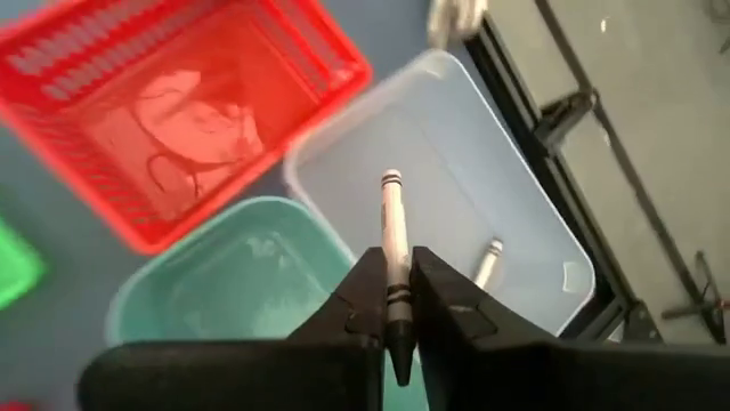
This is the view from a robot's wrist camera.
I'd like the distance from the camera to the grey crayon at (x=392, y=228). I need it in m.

0.122 m

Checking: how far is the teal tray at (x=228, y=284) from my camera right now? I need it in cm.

22.3 cm

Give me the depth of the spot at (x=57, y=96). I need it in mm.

191 mm

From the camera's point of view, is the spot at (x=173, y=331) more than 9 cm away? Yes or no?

yes

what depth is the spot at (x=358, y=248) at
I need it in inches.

9.9 in

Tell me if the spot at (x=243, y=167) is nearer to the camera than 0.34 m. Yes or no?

yes

